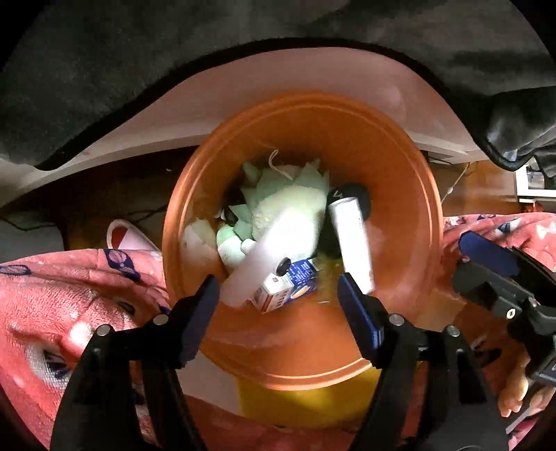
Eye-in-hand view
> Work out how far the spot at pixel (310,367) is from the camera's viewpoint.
16.6 cm.
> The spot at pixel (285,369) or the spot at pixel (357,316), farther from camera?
The spot at pixel (285,369).
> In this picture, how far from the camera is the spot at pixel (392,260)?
22.6 cm.
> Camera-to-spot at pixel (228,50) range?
6.5 cm.
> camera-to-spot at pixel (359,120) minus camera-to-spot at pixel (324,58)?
5.0 cm.
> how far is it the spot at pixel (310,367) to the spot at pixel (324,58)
24.3 cm.
